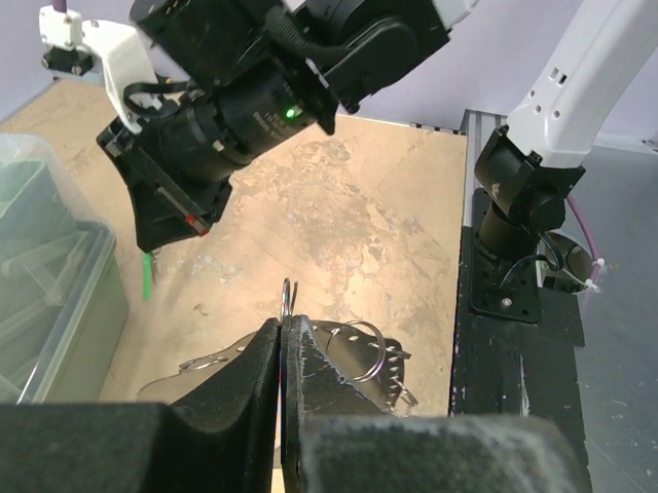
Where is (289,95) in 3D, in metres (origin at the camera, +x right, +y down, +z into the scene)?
(-0.024, -0.090, 0.264)

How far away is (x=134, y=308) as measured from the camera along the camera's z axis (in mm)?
453

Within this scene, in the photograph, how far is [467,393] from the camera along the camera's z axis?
407 millimetres

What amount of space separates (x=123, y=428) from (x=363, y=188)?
1.892 feet

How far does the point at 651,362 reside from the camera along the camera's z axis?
0.433 meters

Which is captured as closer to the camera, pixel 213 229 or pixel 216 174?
pixel 216 174

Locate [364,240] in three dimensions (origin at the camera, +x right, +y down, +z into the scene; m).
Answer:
(0.042, -0.007, 0.532)

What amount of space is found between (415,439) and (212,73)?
0.829 ft

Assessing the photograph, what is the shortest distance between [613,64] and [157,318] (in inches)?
17.96

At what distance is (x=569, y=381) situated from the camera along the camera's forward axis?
414mm

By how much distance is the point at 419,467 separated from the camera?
0.031m

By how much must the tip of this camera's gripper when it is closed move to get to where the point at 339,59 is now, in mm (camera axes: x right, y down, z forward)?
(20, -131, 101)

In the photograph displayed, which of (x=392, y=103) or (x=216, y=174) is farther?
(x=392, y=103)

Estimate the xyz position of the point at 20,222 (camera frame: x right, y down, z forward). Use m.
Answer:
(-0.204, -0.016, 0.282)

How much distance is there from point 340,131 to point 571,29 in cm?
37.7

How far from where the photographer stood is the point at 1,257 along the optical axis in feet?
0.868

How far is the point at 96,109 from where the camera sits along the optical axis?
703 millimetres

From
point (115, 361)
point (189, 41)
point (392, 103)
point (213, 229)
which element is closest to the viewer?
point (189, 41)

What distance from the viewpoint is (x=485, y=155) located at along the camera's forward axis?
1.463 ft

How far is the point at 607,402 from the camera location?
403 millimetres

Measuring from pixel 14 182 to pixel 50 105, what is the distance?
533 millimetres

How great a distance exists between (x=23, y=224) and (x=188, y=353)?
194mm

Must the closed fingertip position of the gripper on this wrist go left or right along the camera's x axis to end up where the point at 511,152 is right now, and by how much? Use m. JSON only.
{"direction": "right", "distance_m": 0.184}

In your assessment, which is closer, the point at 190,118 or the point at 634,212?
the point at 190,118

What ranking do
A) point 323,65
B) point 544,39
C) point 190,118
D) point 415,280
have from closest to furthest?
point 323,65 → point 190,118 → point 415,280 → point 544,39

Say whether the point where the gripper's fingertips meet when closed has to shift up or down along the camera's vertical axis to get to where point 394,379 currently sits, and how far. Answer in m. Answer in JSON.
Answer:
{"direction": "down", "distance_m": 0.097}

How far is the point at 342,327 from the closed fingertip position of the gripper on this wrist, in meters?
0.301
